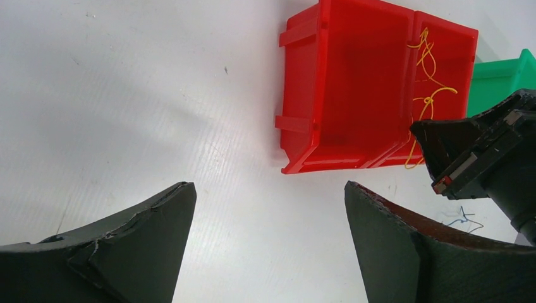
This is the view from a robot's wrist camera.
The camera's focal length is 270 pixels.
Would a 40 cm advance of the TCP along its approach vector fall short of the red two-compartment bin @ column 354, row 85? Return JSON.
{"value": false}

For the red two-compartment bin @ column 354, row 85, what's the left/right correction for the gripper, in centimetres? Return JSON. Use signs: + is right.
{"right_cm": 11.1}

